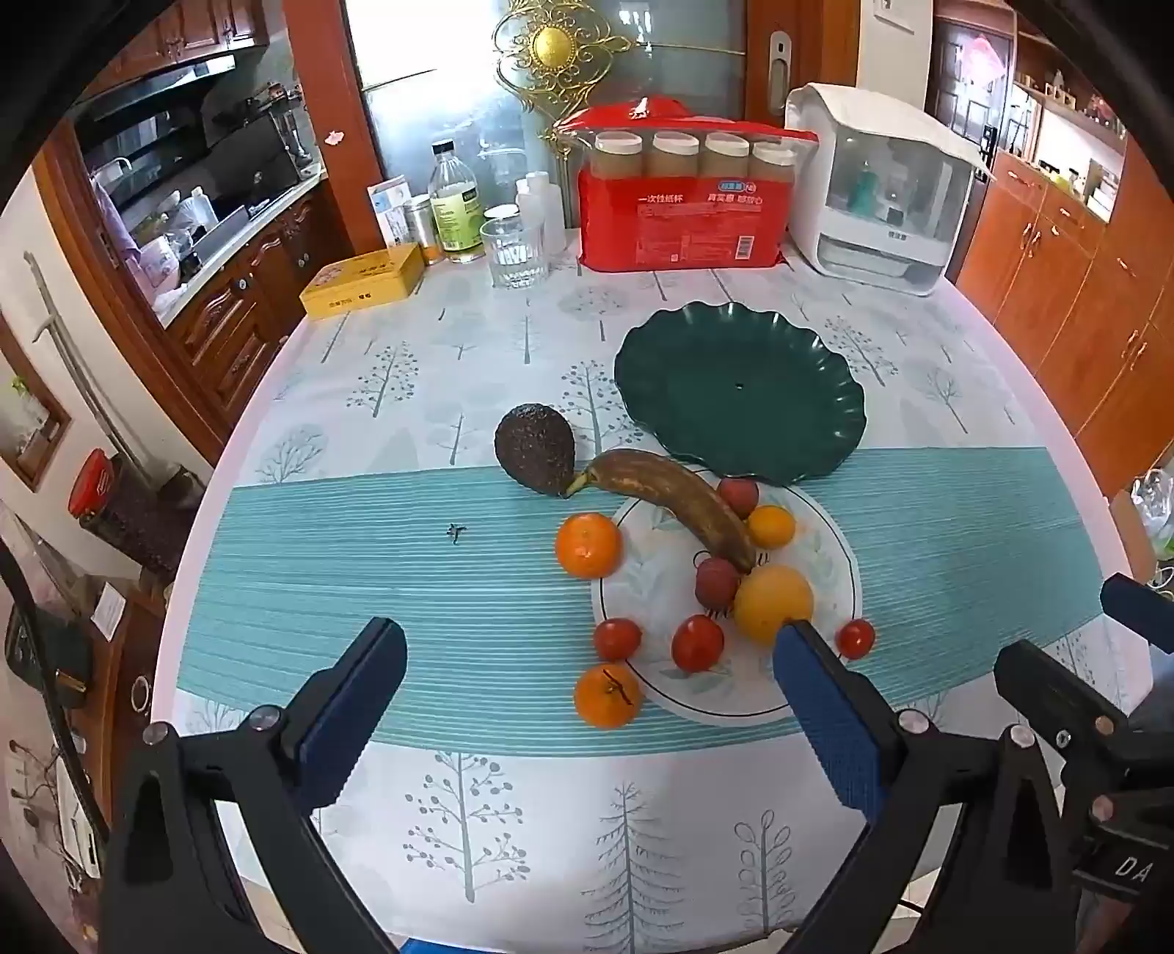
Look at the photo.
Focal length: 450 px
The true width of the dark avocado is 6.0 centimetres.
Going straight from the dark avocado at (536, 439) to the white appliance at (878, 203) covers 59.5 centimetres.
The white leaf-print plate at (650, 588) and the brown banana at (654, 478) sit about 7.9 centimetres from each other.
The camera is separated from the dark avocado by 32.4 centimetres.
